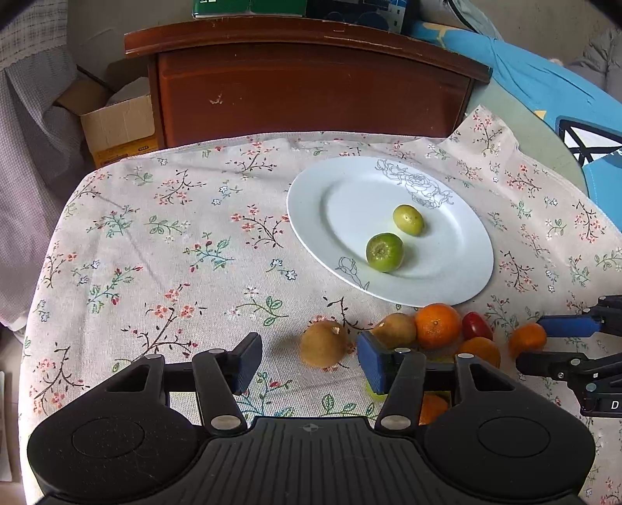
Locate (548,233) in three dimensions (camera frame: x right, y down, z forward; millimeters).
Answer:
(328, -49, 302)

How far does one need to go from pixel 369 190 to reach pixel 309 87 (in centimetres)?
14.5

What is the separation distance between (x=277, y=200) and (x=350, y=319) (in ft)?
0.445

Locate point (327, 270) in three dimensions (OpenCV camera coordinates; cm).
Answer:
(1.1, 0.2, 22.0)

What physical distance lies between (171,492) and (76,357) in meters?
0.172

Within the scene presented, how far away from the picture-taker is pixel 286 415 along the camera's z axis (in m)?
0.148

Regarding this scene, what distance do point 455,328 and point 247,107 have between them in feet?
0.998

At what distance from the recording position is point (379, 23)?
0.391 meters

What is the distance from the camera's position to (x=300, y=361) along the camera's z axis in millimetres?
173

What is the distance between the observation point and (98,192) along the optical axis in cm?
24.6

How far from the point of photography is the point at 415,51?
0.876 ft

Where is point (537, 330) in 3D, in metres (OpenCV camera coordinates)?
(0.171, 0.047, 0.169)

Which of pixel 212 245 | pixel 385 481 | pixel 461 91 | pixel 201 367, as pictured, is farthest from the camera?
pixel 461 91

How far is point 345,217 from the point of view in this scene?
259 mm

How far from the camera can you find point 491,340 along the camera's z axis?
178 millimetres

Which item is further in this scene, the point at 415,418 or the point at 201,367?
the point at 201,367

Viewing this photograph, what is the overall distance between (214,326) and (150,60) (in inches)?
10.91

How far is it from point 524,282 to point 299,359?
23.4 cm

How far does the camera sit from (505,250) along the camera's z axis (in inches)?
10.33

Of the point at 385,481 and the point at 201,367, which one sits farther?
the point at 201,367

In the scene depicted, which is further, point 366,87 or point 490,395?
point 366,87

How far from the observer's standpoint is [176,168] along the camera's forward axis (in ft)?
0.932

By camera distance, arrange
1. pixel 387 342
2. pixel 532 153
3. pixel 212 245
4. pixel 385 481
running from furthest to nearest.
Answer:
1. pixel 532 153
2. pixel 212 245
3. pixel 387 342
4. pixel 385 481
